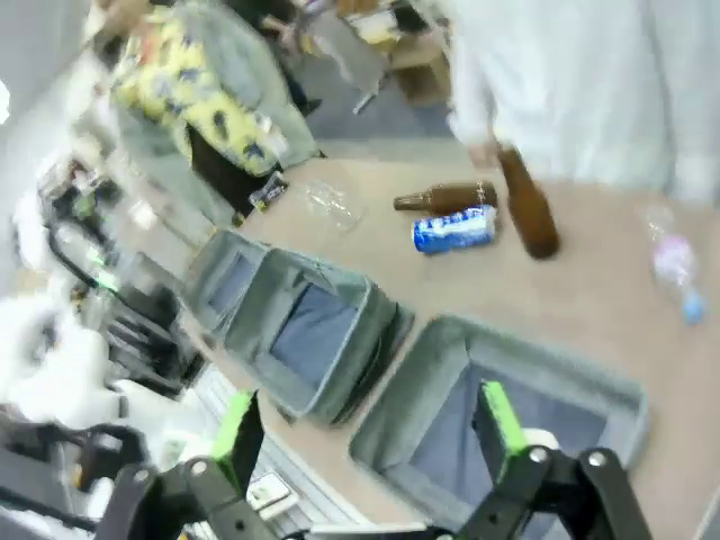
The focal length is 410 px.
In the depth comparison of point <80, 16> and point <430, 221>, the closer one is point <430, 221>.
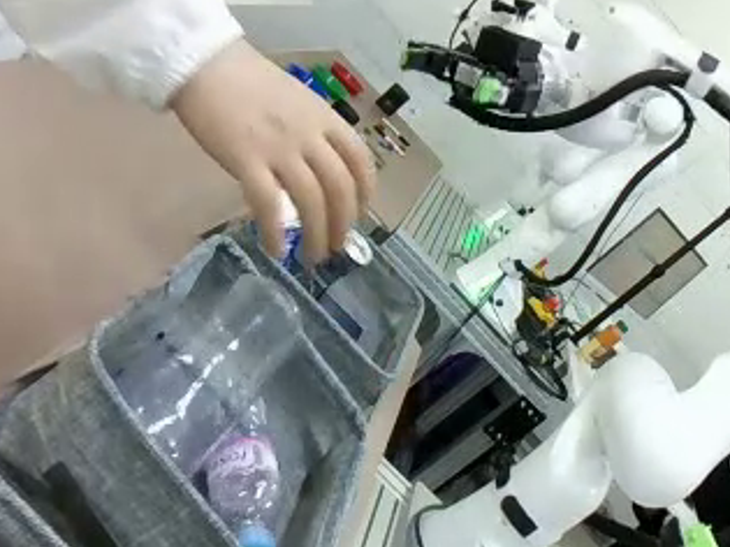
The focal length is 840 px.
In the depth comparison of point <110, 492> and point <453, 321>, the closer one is point <110, 492>.
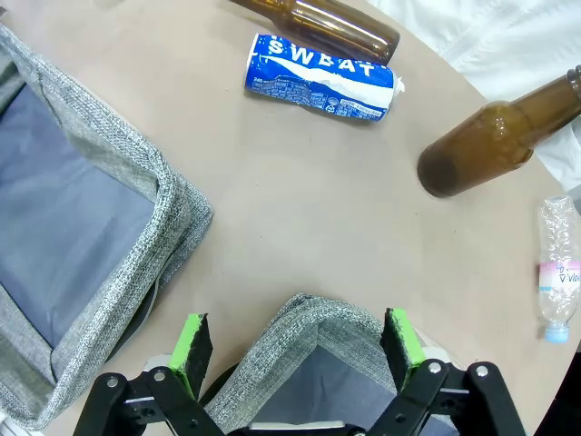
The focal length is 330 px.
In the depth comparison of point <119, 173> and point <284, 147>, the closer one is point <119, 173>.
